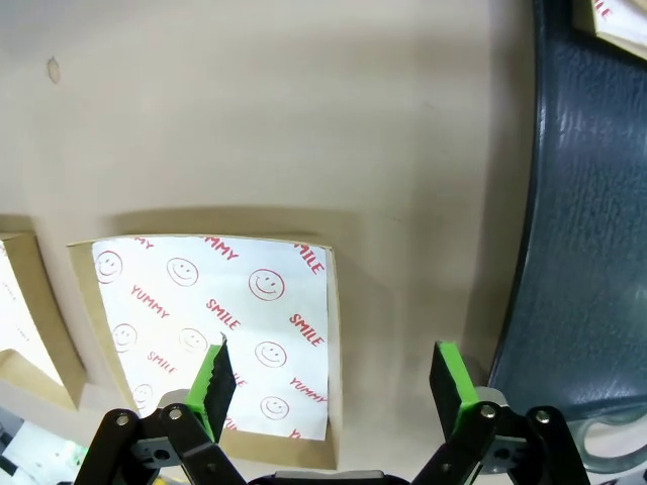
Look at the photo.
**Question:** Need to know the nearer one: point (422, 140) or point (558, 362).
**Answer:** point (422, 140)

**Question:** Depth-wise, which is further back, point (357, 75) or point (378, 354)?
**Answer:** point (378, 354)

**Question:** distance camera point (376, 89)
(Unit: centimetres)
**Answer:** 12.9 centimeters

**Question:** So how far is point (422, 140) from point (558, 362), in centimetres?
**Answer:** 14.4 centimeters

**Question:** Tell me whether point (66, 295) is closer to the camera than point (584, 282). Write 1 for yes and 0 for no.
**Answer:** 0

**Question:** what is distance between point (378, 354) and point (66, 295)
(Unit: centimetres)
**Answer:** 20.2 centimeters

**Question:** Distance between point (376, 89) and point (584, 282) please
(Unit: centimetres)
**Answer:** 13.4 centimeters

